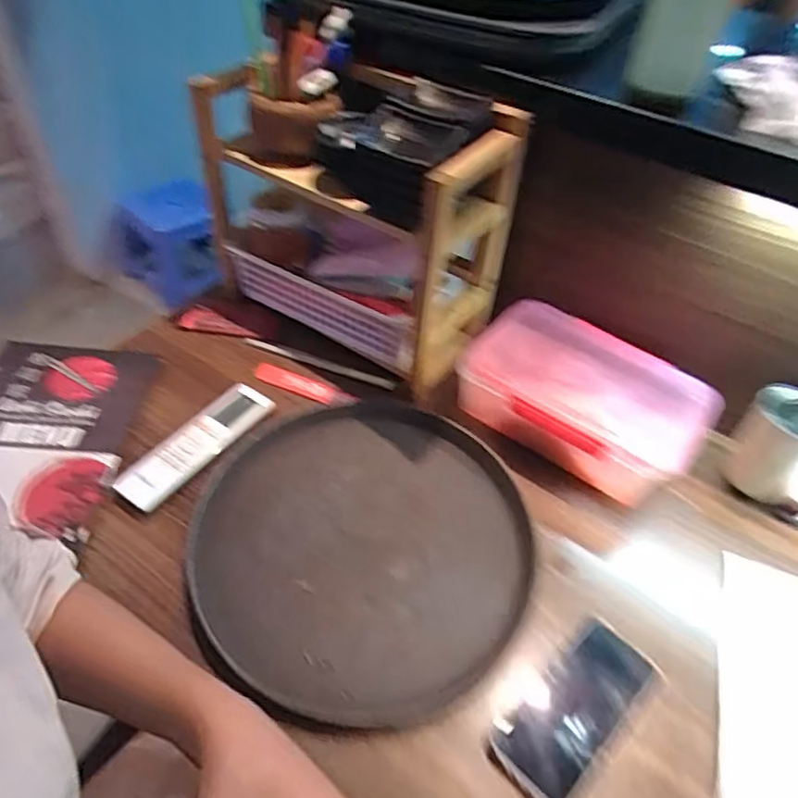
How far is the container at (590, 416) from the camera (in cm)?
74.7
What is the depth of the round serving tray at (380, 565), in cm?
64.1
